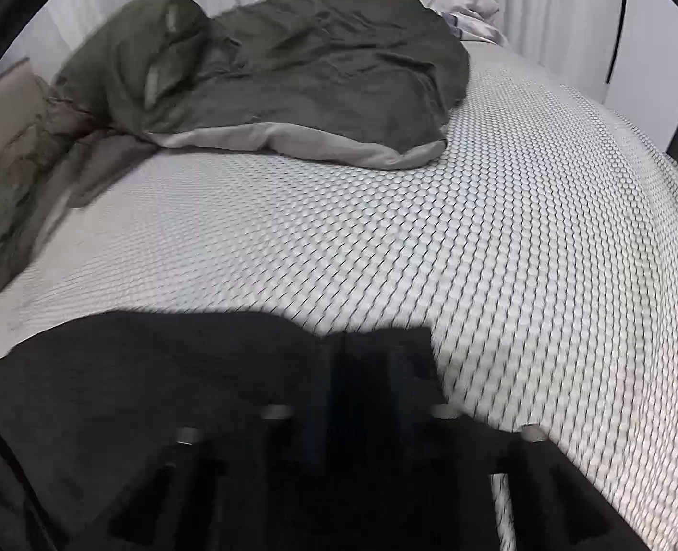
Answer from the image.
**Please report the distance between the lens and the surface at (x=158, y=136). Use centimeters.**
37.2 cm

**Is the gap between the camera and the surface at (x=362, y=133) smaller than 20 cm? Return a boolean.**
False

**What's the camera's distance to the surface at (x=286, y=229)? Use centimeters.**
25.5 cm

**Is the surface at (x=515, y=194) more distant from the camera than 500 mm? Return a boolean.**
False

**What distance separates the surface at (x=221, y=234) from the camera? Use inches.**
10.5 in

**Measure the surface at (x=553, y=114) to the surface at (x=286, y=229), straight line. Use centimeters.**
43.6 cm

